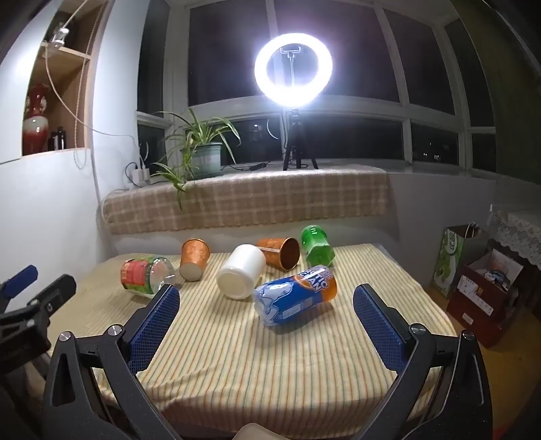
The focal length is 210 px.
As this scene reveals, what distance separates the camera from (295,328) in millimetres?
280

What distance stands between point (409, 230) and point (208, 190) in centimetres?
63.1

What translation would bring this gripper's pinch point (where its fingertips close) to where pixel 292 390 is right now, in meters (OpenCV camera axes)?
(0.029, 0.150, 0.050)

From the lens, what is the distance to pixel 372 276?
1.246 feet

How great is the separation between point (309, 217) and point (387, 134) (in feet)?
3.704

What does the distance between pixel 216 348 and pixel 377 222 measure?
53.3 cm

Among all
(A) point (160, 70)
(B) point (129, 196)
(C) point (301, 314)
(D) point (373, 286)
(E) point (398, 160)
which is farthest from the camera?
(E) point (398, 160)

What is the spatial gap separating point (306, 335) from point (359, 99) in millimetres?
1397

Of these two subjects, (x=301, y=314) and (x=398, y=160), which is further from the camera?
(x=398, y=160)

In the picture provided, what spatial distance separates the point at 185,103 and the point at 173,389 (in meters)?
1.414

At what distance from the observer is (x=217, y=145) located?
0.650 meters

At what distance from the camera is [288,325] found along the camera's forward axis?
11.30 inches

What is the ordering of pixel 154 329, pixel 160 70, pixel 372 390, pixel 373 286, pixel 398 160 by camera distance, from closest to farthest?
1. pixel 154 329
2. pixel 372 390
3. pixel 373 286
4. pixel 160 70
5. pixel 398 160

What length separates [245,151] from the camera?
4.193 feet

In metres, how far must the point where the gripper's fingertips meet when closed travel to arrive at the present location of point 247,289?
0.227

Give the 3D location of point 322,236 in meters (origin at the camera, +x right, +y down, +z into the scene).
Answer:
(0.128, 0.025, 0.465)

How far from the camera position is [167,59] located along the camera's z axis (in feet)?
3.098

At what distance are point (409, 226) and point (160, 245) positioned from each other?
80.0cm

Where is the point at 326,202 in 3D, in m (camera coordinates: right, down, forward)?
(0.160, -0.062, 0.539)

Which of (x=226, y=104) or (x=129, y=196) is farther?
(x=226, y=104)

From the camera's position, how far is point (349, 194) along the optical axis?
528 millimetres

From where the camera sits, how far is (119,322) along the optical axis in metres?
0.279

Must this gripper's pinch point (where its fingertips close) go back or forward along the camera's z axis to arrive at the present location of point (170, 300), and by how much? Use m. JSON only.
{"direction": "back", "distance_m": 0.034}

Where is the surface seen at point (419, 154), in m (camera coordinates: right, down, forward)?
(1.127, -0.525, 1.165)

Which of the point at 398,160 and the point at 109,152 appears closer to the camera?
the point at 109,152

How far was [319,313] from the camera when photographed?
11.98 inches

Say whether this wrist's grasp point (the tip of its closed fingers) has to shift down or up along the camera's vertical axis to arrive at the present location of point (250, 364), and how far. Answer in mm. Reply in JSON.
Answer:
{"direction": "down", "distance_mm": 140}
